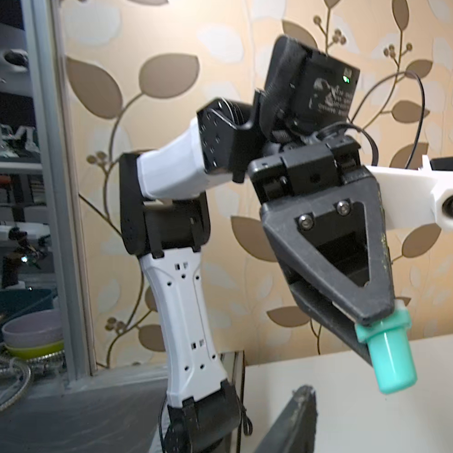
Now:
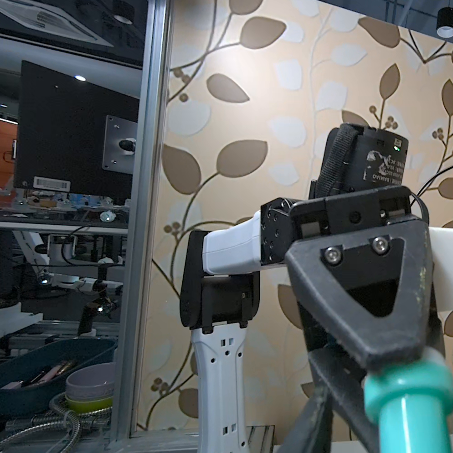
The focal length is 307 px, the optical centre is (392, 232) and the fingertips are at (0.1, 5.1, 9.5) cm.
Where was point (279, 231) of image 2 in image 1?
[220, 137]
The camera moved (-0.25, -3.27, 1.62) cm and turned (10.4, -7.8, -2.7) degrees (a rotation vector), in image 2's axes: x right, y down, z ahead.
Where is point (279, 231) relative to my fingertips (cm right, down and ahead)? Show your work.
In image 1: (220, 137)
Lens distortion: small, but non-square pixels can throw off triangulation
Estimated depth ≈ 29.5 cm
Right of the camera = (x − centre x) × depth / focal length = (279 − 392) × 29.5 / 307 = -10.9 cm
Down from the camera = (y − centre y) × depth / focal length = (231 − 232) × 29.5 / 307 = -0.1 cm
From the fingertips = (right, down, depth) − fingertips = (-10.9, -0.1, 29.5) − (0.1, 5.1, 9.5) = (-11.0, -5.2, 20.0) cm
Between the fingers? no
